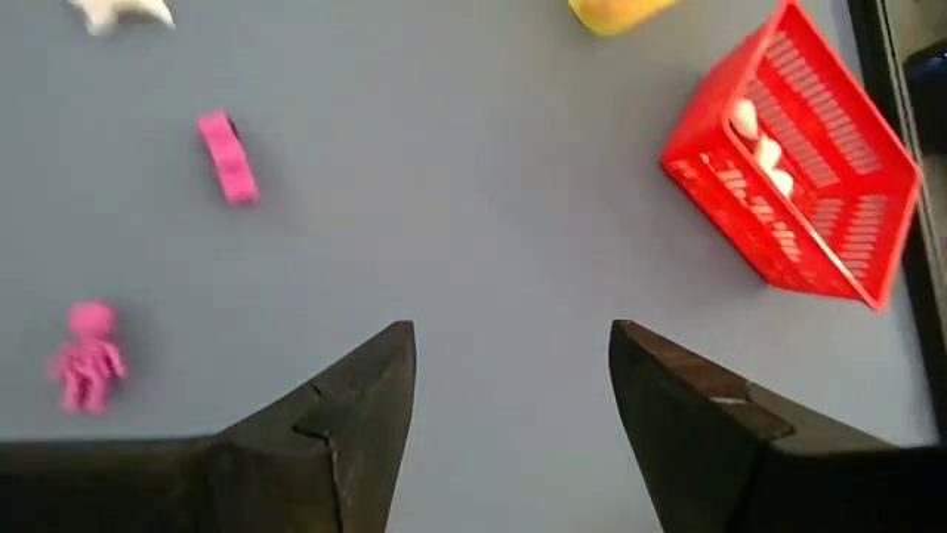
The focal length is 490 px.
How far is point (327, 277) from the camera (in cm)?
19.8
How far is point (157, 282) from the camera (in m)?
0.173
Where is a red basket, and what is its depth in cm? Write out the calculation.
Location: (814, 123)
Endpoints: (715, 68), (897, 269)
Size in the image = √((897 - 715)² + (269 - 68)²) = 271 px
Actual size ≈ 15.6 cm
Depth = focal length × actual size / size in the image = 490 × 15.6 / 271 = 28.2 cm
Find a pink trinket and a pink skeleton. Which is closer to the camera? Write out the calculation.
Pink trinket: pixel (215, 126), depth ≈ 17.7 cm
Pink skeleton: pixel (86, 364), depth ≈ 15.3 cm
Comparison: 15.3 < 17.7
Closer to the camera: pink skeleton
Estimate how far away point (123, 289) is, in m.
0.168
